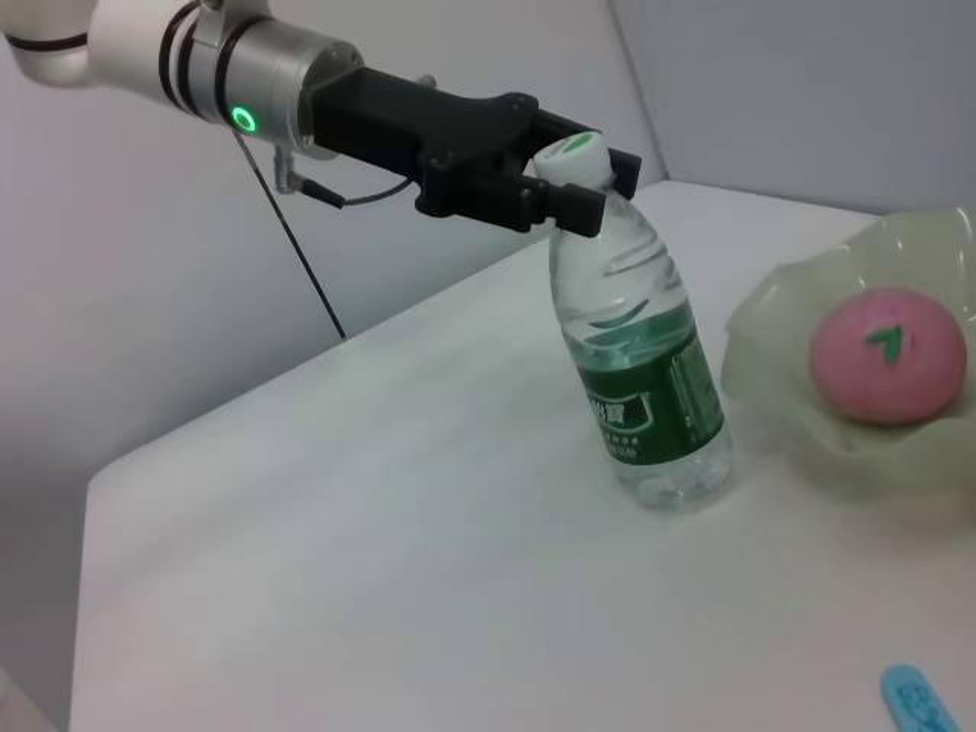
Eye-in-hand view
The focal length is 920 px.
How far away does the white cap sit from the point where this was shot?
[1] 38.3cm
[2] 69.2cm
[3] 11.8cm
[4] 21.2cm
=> 1
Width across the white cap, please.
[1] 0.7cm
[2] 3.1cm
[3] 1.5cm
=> 2
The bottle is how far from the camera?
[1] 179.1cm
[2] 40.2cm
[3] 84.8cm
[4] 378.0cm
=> 2
